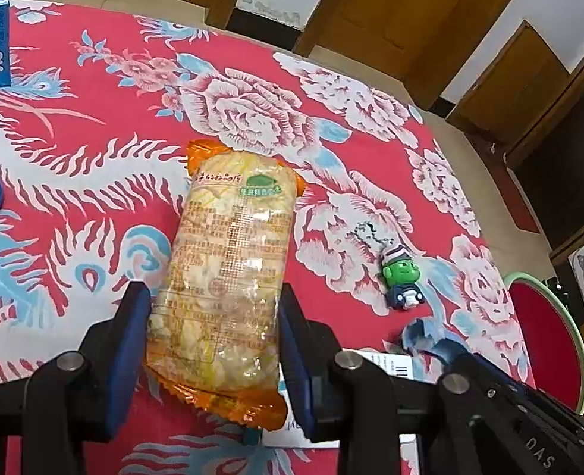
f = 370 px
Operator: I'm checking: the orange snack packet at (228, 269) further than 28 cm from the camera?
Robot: no
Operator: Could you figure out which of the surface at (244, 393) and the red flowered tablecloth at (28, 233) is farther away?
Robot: the red flowered tablecloth at (28, 233)
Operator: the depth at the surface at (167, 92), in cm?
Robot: 23.5 cm
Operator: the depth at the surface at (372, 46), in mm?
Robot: 1930 mm
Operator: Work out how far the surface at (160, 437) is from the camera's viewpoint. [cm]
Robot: 12.9 cm
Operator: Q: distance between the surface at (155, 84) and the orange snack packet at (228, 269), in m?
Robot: 0.184 m
